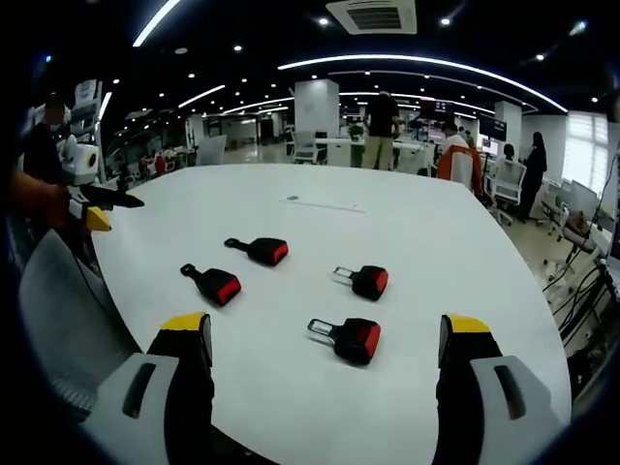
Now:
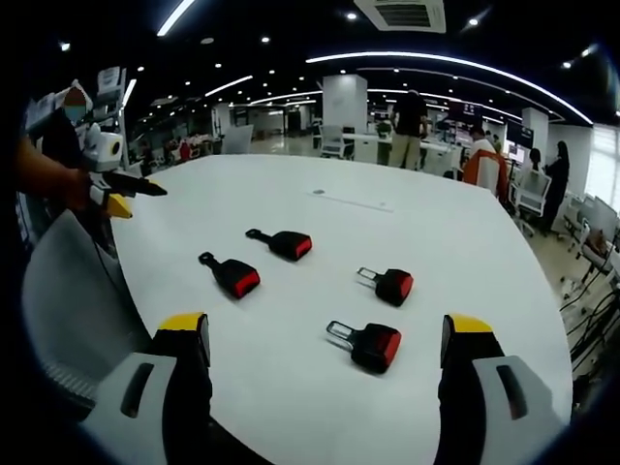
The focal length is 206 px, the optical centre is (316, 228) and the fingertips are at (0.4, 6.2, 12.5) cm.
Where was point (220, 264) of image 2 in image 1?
[202, 274]
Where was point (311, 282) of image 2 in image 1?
[289, 285]
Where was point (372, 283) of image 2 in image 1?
[348, 281]
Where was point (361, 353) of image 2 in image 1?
[343, 346]
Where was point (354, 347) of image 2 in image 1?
[335, 342]
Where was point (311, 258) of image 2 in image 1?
[288, 262]
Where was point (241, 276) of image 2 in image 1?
[223, 284]
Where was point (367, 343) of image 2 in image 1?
[348, 336]
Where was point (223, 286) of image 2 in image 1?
[206, 295]
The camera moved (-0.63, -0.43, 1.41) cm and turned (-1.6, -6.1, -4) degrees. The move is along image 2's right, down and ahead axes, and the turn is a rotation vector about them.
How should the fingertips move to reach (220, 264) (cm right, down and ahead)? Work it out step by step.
Match in image 1: (202, 274)
Lens distortion: too large to triangulate
Estimated depth ≈ 31.9 cm
Right of the camera ≈ -16.4 cm
Down from the camera ≈ 6.2 cm
Offset = (right, down, depth) − fingertips = (-16.4, 6.2, 31.9) − (0.4, 6.2, 12.5) = (-16.8, 0.0, 19.4) cm
Would the fingertips close on that exact spot? no
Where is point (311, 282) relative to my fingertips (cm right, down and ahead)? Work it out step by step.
Match in image 1: (289, 285)
Lens distortion: small
Without the rotation = (289, 285) rotated by (1.6, 6.1, 4) degrees = (308, 277)
Disparity in y = 277 − 282 = -5 px, too small to triangulate
Estimated depth ≈ 32.2 cm
Right of the camera ≈ -0.8 cm
Down from the camera ≈ 8.6 cm
Offset = (right, down, depth) − fingertips = (-0.8, 8.6, 32.2) − (0.4, 6.2, 12.5) = (-1.2, 2.4, 19.7) cm
Would the fingertips close on that exact spot? no
